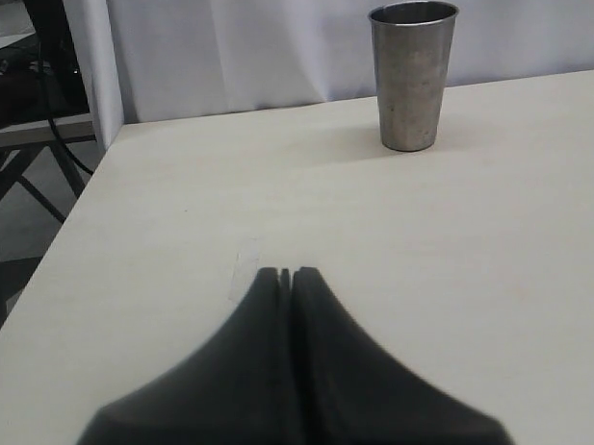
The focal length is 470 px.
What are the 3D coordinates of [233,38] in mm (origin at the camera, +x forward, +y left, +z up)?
(626, 85, 247)

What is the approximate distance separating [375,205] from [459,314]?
0.15 m

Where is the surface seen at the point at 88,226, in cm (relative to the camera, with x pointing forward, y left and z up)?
(49.4, 21.6, -0.4)

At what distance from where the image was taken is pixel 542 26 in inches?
25.14

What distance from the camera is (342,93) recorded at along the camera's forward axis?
0.69 metres

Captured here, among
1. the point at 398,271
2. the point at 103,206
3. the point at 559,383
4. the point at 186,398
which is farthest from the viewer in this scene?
the point at 103,206

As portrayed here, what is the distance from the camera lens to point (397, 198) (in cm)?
47.1

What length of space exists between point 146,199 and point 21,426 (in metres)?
0.26

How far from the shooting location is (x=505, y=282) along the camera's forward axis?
36.7 cm

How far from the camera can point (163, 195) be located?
1.727 ft

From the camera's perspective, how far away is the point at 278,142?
0.60m

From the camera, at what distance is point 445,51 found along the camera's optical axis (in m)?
0.48

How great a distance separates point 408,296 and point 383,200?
0.13 meters

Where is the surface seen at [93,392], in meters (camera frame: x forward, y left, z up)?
(0.330, 0.138, -0.115)

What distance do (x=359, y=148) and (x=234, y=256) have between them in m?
0.22

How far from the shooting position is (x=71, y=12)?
0.60 m

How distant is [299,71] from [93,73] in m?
0.28

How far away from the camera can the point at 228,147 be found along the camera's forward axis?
1.977 feet

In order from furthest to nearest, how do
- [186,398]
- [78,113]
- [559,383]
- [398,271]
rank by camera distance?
[78,113] → [398,271] → [559,383] → [186,398]

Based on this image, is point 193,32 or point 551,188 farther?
point 193,32

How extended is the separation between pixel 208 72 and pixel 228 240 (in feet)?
1.02

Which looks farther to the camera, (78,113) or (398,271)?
(78,113)

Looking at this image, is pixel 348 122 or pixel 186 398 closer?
pixel 186 398
